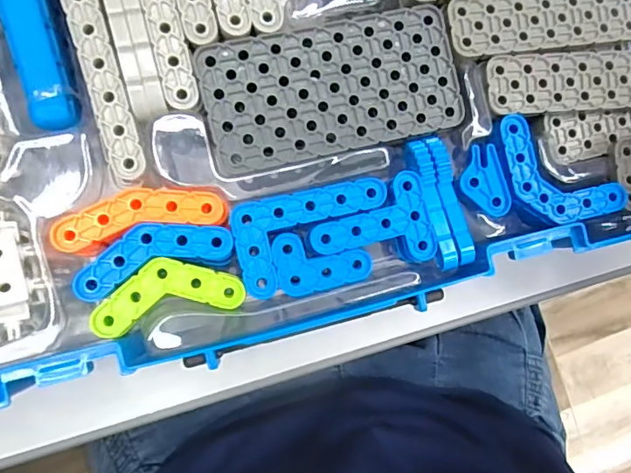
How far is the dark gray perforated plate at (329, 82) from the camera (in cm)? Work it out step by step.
Endpoints: (206, 116), (454, 61)
True span ≈ 10.0 cm
Span in pixels = √((454 − 206)² + (116 − 61)²) = 254 px
Focal length ≈ 520 px
Depth = focal length × true span / span in pixels = 520 × 10.0 / 254 = 20.5 cm
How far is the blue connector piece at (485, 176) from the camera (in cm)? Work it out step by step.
Endpoints: (472, 145), (496, 219)
True span ≈ 3.3 cm
Span in pixels = √((496 − 472)² + (219 − 145)²) = 78 px
Depth = focal length × true span / span in pixels = 520 × 3.3 / 78 = 22.0 cm
